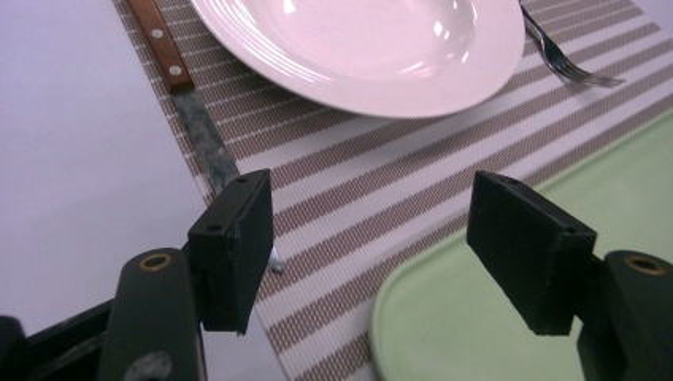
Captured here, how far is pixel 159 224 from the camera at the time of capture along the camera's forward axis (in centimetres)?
15.6

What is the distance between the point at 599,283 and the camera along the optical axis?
0.07 m

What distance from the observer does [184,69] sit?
0.18 meters

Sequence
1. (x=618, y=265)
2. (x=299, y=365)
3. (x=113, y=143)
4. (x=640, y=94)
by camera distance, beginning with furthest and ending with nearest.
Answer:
(x=640, y=94), (x=113, y=143), (x=299, y=365), (x=618, y=265)

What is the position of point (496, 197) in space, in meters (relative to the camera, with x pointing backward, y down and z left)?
(-0.092, 0.002, -0.043)

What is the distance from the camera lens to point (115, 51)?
189 mm

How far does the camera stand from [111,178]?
0.526 feet

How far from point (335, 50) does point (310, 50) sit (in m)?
0.02

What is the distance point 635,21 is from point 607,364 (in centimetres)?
40.8

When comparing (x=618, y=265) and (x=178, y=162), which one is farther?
(x=178, y=162)

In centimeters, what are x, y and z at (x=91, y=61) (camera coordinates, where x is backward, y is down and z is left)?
(-18.4, -7.0, 13.2)

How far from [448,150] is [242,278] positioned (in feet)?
0.55

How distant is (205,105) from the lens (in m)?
0.19

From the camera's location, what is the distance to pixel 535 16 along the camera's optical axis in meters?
0.30

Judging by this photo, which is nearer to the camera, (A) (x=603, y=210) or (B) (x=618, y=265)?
(B) (x=618, y=265)

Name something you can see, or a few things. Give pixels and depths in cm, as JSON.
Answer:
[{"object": "wooden-handled knife", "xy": [178, 88], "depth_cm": 18.0}]

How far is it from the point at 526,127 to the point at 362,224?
0.471 feet

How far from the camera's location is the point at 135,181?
0.16 m
